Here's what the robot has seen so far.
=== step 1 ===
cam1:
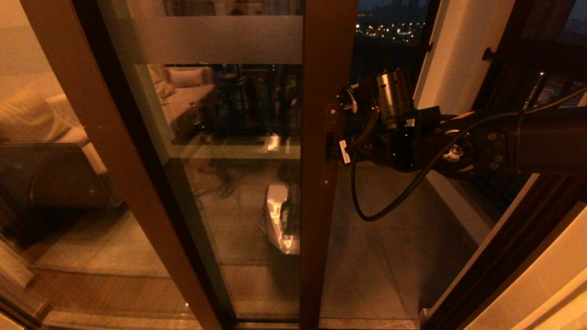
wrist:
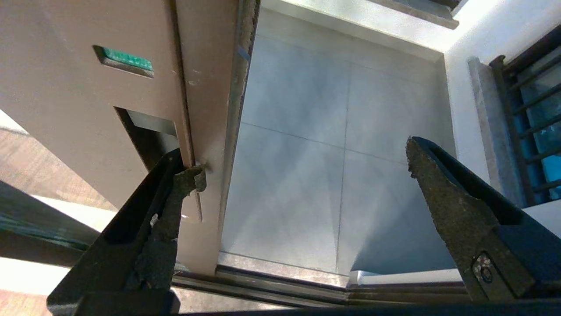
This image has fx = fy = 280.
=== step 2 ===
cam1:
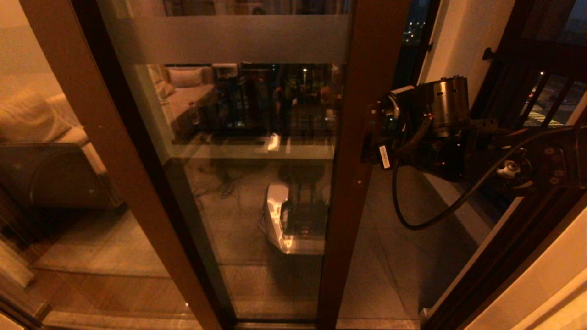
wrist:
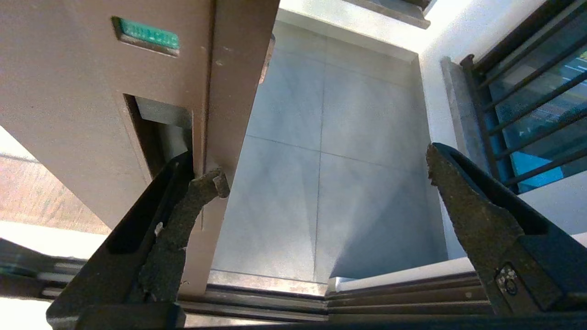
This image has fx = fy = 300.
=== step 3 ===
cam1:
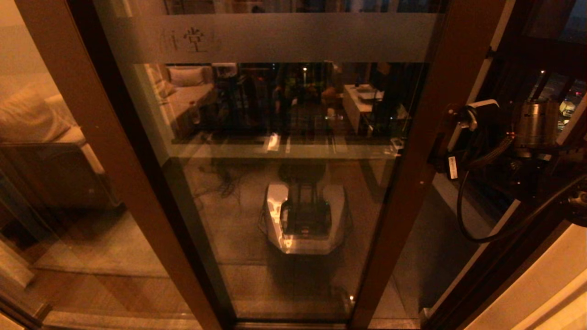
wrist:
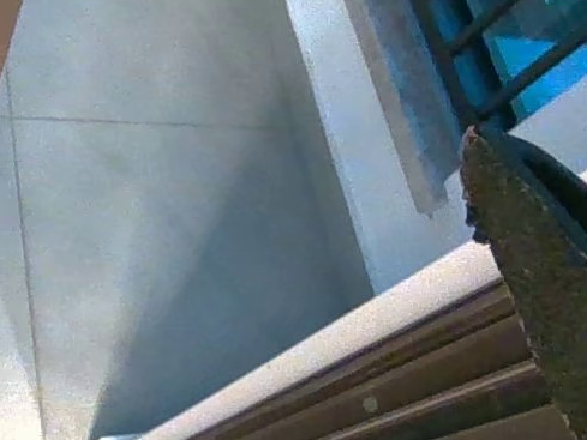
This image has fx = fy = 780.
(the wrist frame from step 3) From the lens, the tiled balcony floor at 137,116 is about one hundred sixty-two centimetres away.
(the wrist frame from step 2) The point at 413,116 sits one hundred ninety-seven centimetres from the camera.
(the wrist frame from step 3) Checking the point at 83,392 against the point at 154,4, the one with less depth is the point at 83,392.
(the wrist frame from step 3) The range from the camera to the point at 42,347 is one hundred twenty-nine centimetres.
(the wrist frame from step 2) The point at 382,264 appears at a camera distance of one hundred forty-four centimetres.
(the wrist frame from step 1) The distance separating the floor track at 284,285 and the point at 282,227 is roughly twenty-five centimetres.
